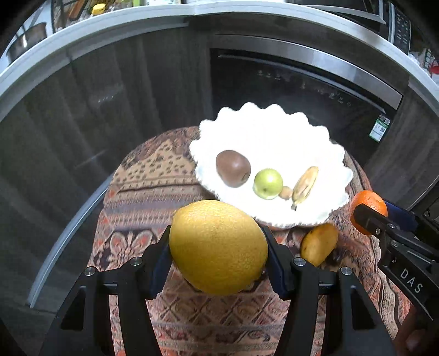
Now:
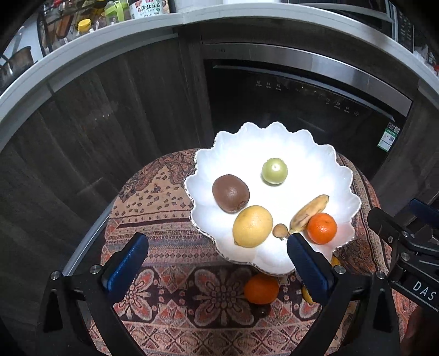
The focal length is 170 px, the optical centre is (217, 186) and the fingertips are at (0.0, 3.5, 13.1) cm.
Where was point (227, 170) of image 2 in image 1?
[229, 146]
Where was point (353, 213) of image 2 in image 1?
[346, 184]
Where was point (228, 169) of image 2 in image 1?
[231, 144]
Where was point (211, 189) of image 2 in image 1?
[215, 161]
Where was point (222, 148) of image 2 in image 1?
[225, 124]
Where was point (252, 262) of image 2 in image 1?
[257, 217]
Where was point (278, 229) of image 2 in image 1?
[284, 191]
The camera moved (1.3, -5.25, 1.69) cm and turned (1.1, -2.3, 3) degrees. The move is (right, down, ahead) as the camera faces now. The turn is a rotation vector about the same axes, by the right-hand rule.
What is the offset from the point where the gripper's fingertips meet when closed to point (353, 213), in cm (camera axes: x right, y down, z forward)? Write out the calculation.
In image 1: (346, 184)
Lens distortion: too large to triangulate
Estimated depth: about 19.5 cm
Right of the camera: about 20.9 cm
Down from the camera: about 4.2 cm
From the fingertips = (right, down, depth) - fingertips = (20.9, 4.2, 19.5) - (0.0, 3.5, 13.1) = (20.9, 0.7, 6.4) cm
Would closing now pinch that exact spot? no
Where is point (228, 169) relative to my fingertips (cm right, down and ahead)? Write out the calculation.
In image 1: (231, 144)
Lens distortion: too large to triangulate
Estimated depth: about 31.4 cm
Right of the camera = (x - centre x) * depth / focal length = (228 - 217) * 31.4 / 170 = 2.0 cm
Down from the camera = (y - centre y) * depth / focal length = (169 - 186) * 31.4 / 170 = -3.1 cm
From the fingertips = (right, down, depth) - fingertips = (2.0, -3.1, 31.4) - (0.0, 3.5, 13.1) = (2.0, -6.6, 18.3) cm
Would closing now pinch that exact spot? no
